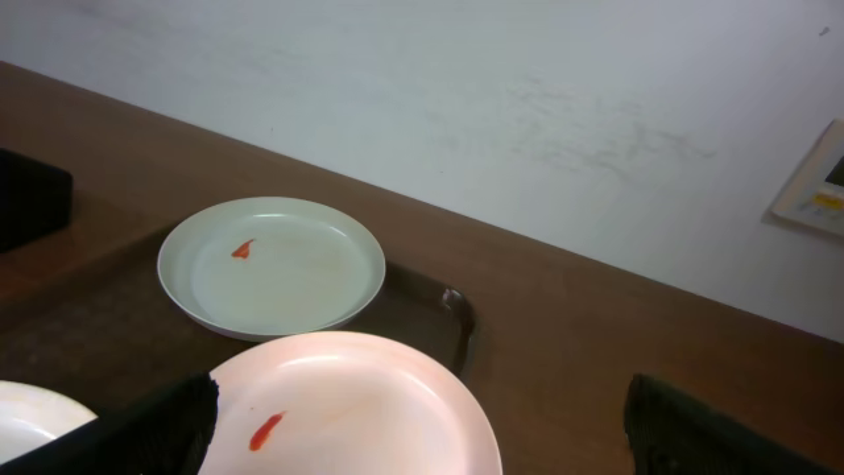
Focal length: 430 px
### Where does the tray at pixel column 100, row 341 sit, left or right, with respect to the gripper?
I'm going with left.

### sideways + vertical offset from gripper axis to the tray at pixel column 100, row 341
You'd move 0.218 m left and 0.115 m down.

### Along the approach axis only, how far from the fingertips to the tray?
0.161 m forward.

